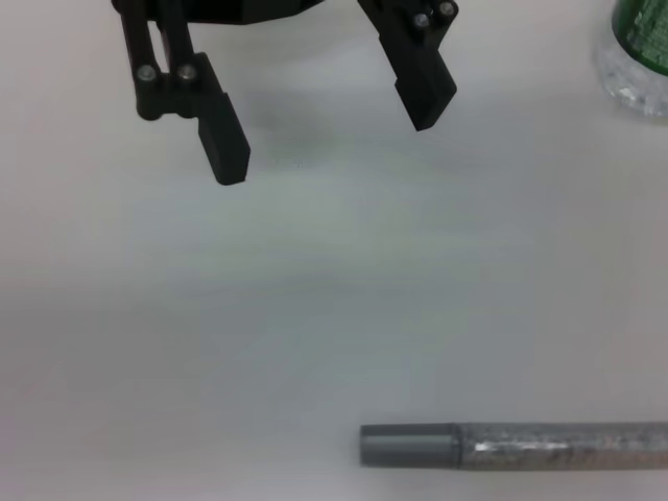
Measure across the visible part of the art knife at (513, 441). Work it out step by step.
Physical span ≈ 1.5 cm
Opposite edges: (513, 422), (513, 469)
Apparent span = 469 - 422 = 47 px
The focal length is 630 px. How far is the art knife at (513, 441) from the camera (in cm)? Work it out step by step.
Depth = focal length × physical span / apparent span = 630 × 1.5 / 47 = 20.1 cm
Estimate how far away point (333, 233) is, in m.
0.256
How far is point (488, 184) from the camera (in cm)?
26.5
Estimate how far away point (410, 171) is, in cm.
26.9
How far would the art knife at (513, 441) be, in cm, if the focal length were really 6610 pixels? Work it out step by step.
Depth = focal length × physical span / apparent span = 6610 × 1.5 / 47 = 211.0 cm
